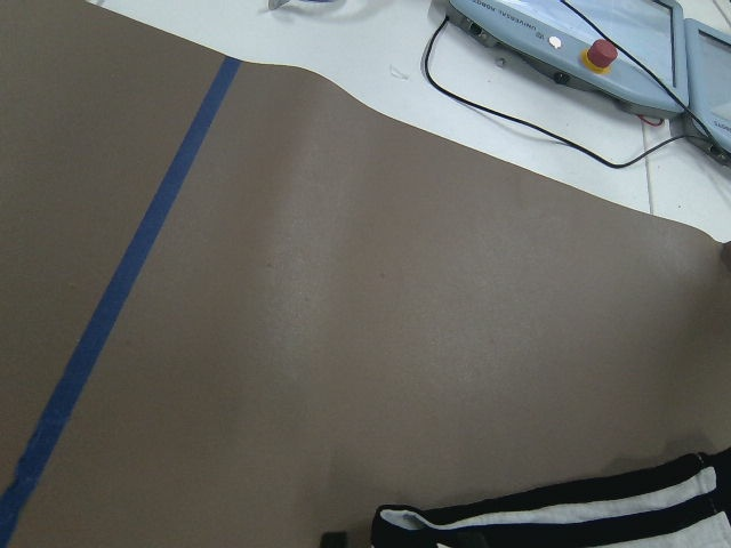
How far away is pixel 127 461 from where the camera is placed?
0.217 metres

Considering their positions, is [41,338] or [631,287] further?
[631,287]

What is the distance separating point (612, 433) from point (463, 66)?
0.412 m

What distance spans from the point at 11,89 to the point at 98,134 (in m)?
0.050

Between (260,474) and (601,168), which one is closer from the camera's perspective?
(260,474)

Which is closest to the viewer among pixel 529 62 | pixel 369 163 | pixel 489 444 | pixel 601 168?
pixel 489 444

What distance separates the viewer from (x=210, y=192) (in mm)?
284

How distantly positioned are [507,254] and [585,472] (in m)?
0.129

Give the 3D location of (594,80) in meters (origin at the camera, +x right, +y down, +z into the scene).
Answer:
(0.246, -0.213, 0.573)

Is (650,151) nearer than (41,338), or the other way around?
(41,338)

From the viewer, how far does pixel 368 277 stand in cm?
28.9

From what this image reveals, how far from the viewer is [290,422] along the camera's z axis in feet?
0.797

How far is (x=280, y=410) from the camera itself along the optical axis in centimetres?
24.4

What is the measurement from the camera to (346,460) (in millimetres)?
243

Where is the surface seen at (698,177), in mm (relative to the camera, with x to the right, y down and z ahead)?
(374, -112, 596)

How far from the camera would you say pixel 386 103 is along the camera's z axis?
50.6 centimetres

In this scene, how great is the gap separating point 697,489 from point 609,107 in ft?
1.489

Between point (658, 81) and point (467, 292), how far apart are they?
459 mm

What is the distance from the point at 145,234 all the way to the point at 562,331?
235 millimetres

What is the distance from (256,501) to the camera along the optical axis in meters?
0.224

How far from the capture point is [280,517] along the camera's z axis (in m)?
0.224

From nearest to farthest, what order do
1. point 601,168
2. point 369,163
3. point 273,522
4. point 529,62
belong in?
point 273,522, point 369,163, point 601,168, point 529,62

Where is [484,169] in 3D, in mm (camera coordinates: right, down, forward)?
(79, -72, 353)
